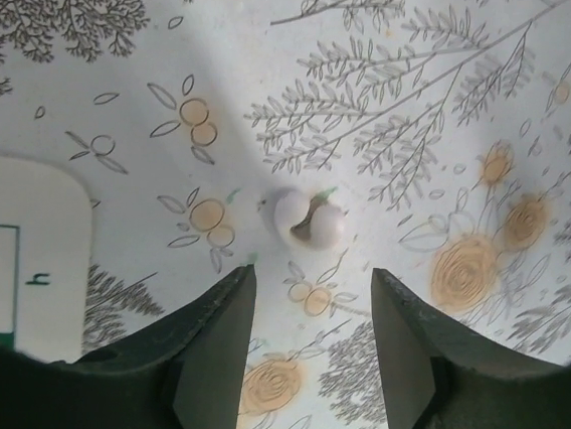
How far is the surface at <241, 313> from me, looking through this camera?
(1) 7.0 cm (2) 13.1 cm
2

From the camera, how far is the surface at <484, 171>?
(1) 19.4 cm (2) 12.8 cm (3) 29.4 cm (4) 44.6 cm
1

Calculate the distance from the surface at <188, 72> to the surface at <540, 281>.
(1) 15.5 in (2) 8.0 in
2

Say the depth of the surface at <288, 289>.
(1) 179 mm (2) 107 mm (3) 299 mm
1

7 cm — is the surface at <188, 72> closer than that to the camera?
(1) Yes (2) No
2

